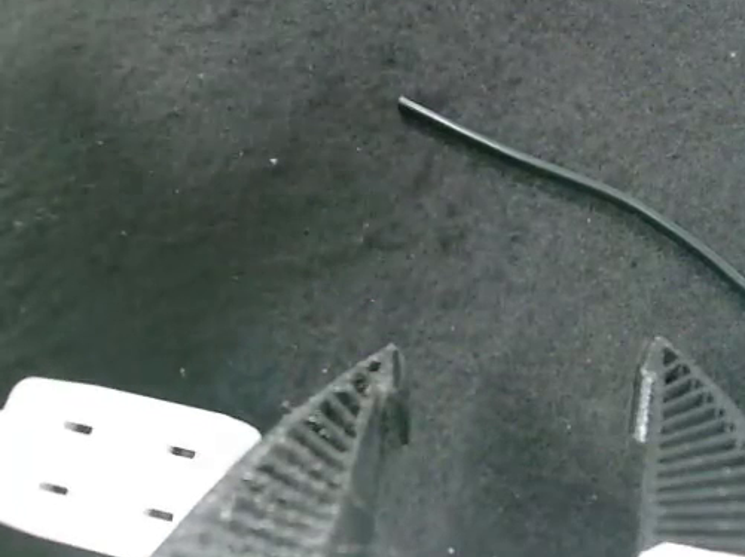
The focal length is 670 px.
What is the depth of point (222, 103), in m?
0.180
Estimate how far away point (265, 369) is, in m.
0.156
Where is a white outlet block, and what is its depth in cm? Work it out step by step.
Location: (104, 468)
Endpoints: (100, 553), (136, 395)
Span in pixels = sqrt((136 - 100)^2 + (553 - 395)^2) = 162 px
Physical span ≈ 3.0 cm
Distance = focal length * physical span / span in pixels = 670 * 3.0 / 162 = 12.4 cm
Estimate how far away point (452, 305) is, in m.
0.162
